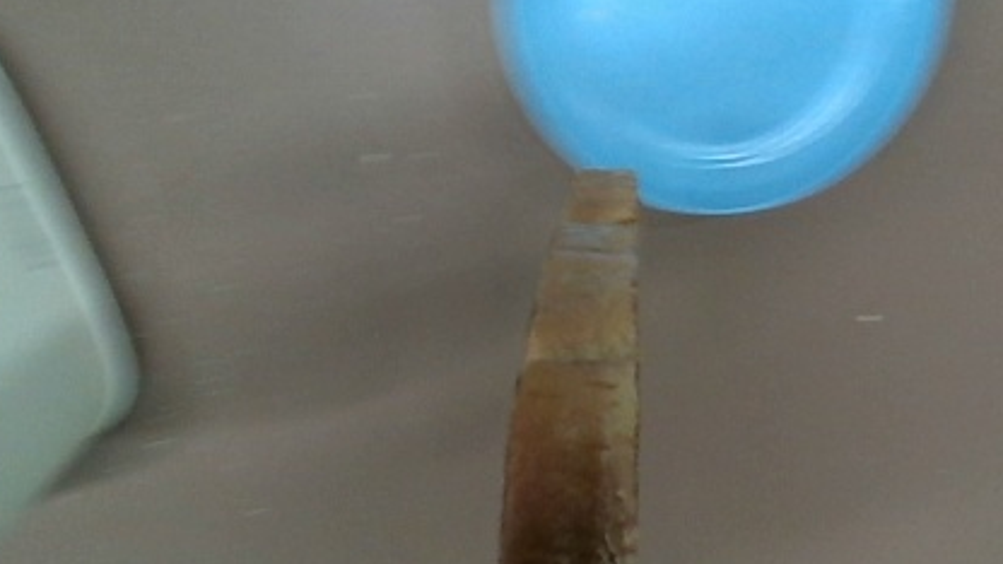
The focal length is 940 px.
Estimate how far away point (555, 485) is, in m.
0.126
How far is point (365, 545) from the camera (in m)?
0.532
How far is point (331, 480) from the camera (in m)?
0.515
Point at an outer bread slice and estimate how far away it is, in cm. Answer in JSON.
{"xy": [567, 490], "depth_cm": 12.6}
